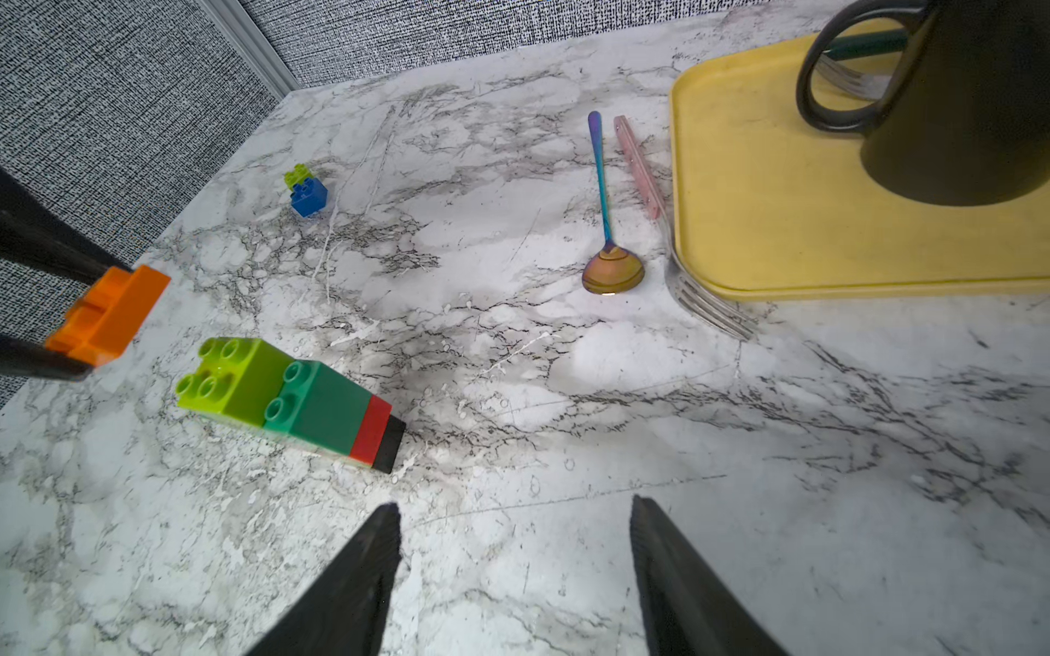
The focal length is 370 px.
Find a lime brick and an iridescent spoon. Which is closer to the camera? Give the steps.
Lime brick: at (235, 381), depth ~ 15.3 cm
Iridescent spoon: at (614, 271), depth ~ 23.6 cm
Comparison: 15.3 < 23.6
Answer: lime brick
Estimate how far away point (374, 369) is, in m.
0.290
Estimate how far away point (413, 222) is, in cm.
36.9
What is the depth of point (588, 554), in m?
0.181
